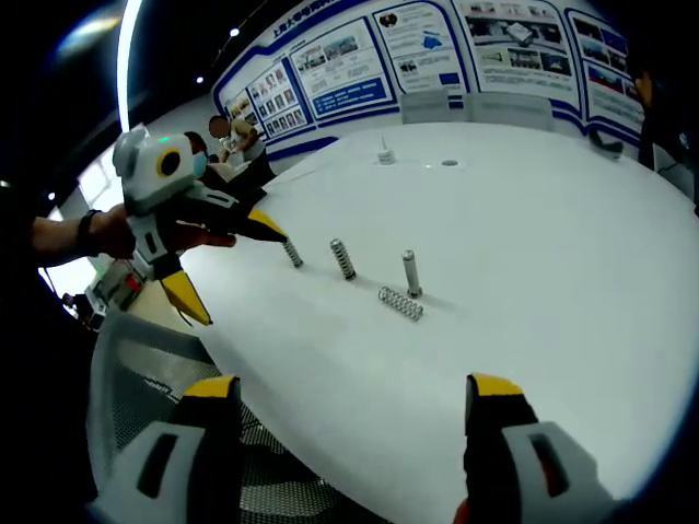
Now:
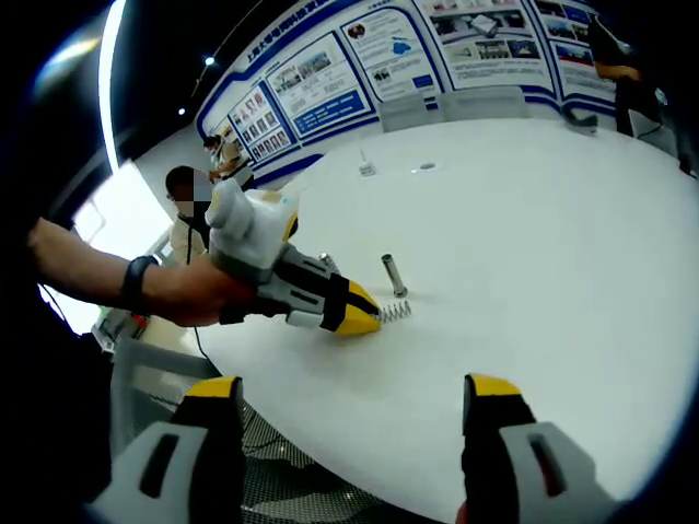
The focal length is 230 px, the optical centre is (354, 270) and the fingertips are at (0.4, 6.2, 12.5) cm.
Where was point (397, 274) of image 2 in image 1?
[415, 273]
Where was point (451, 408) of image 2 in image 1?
[453, 409]
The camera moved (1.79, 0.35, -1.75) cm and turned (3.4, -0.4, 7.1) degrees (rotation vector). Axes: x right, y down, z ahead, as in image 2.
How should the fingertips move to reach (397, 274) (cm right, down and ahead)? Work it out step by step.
In image 1: (415, 273)
Lens distortion: small
Corrected for the turn = (415, 273) rotated by (-3.4, 0.4, -7.1) degrees = (418, 279)
Parallax in x = 418 - 397 = 21 px
Pixels from centre = 418 - 354 = 64 px
Depth = (focal length * move right - pixels from centre * move ahead) / parallax = (230 * 1.79 - 64 * (-1.75)) / 21 = (411.7 - (-112)) / 21 = 523.7 / 21 = 24.9 cm
Right of the camera ≈ 4.8 cm
Down from the camera ≈ 0.3 cm
From the fingertips = (right, down, depth) - fingertips = (4.8, 0.3, 24.9) - (0.4, 6.2, 12.5) = (4.4, -5.9, 12.4) cm
Is that point where the fingertips would close? no
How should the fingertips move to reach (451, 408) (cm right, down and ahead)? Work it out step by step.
In image 1: (453, 409)
Lens distortion: too large to triangulate
Estimated depth ≈ 15.4 cm
Right of the camera ≈ 8.1 cm
Down from the camera ≈ 11.4 cm
From the fingertips = (right, down, depth) - fingertips = (8.1, 11.4, 15.4) - (0.4, 6.2, 12.5) = (7.7, 5.2, 2.9) cm
Is that point where the fingertips would close? no
